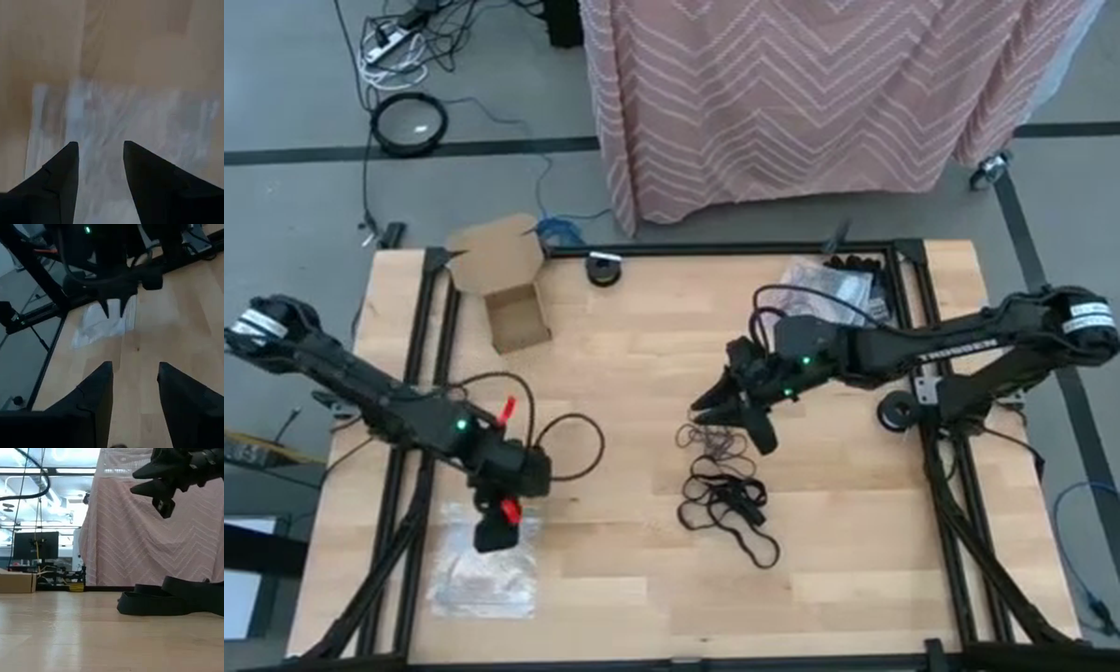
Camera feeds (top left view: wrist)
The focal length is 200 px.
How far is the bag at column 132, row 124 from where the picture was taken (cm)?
It's about 15.7 centimeters away.
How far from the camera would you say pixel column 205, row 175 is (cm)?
23.1 centimeters from the camera.
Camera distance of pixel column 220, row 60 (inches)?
7.6 inches.
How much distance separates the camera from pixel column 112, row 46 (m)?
Maybe 0.132 meters.
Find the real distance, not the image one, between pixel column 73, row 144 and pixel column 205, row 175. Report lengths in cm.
About 18.5 centimeters.
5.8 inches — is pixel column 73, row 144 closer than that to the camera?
Yep
